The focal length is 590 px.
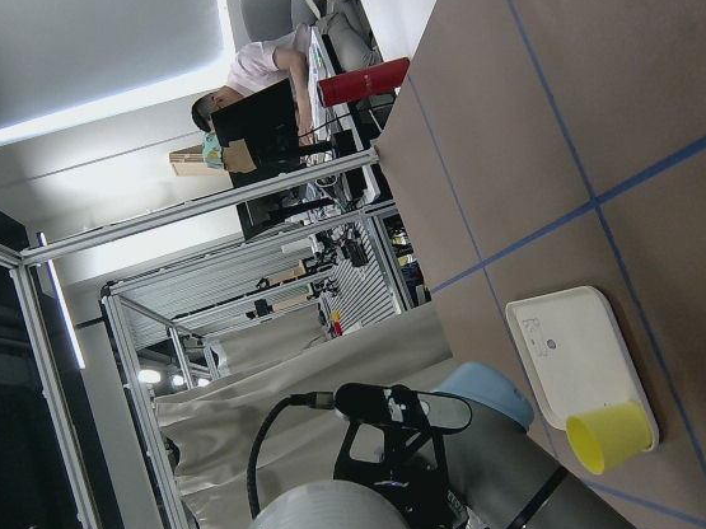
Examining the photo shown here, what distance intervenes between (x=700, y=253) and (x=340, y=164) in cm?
103.2

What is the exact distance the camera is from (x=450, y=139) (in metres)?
1.040

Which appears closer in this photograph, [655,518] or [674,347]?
[674,347]

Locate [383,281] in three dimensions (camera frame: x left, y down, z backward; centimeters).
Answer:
(-11.0, 6.2, -212.4)

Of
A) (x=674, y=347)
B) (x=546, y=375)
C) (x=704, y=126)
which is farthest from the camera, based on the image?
(x=546, y=375)

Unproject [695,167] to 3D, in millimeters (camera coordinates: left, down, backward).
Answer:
(-308, -88, -537)

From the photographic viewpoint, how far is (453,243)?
3.930 feet

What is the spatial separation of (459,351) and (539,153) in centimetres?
69.2

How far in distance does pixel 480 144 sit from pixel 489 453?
1.886 ft

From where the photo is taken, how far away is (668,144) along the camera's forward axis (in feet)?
1.834

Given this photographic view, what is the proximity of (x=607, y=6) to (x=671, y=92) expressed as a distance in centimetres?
11.2

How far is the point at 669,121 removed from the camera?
54.9 centimetres

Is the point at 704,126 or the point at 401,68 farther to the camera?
the point at 401,68

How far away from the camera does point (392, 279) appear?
2.121m

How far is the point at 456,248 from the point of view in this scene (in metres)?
1.189

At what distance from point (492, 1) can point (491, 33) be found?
42 millimetres

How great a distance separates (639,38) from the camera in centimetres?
55.3

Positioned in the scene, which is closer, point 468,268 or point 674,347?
point 674,347

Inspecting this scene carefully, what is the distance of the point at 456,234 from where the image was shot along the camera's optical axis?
1166 millimetres

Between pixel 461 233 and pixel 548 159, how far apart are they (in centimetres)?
37.9

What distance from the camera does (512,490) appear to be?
1.549 ft

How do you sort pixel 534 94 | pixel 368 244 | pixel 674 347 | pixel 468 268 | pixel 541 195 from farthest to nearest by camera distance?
pixel 368 244 → pixel 468 268 → pixel 541 195 → pixel 534 94 → pixel 674 347

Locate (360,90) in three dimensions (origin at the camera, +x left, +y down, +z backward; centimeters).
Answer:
(-1.8, -40.7, -138.8)
